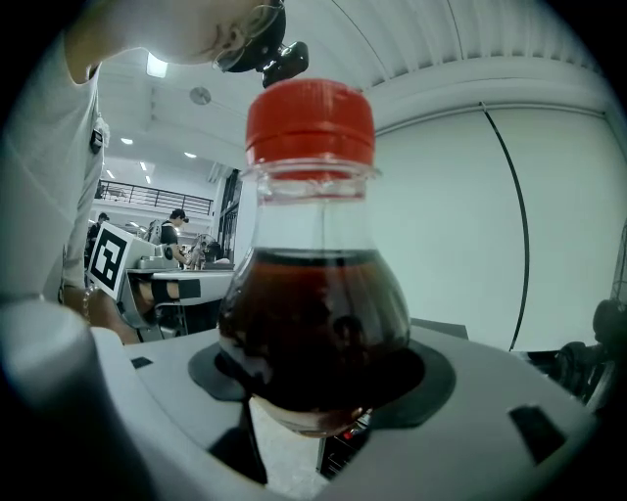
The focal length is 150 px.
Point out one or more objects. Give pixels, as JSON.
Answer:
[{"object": "red cap", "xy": [311, 117]}]

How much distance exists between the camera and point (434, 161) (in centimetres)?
88.0

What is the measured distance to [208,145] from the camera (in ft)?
5.162

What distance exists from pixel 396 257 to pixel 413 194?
528 mm

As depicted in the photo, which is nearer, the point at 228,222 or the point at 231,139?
the point at 231,139

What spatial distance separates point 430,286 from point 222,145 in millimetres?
2896

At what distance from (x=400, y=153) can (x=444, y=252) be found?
90.6cm

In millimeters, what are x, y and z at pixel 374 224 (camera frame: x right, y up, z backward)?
(526, 205, -1245)

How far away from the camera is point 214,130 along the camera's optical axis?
1.427 meters

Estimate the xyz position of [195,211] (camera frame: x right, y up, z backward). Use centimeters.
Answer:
(-530.0, 160.8, -551.1)

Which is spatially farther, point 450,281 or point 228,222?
point 228,222

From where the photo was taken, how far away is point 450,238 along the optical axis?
2.726 feet

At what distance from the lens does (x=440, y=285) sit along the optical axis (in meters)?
0.861

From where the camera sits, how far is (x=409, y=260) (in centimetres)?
103.5

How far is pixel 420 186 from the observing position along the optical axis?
973 mm

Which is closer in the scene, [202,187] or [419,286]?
[419,286]

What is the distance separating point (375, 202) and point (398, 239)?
38.9 cm

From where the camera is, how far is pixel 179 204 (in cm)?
510.8
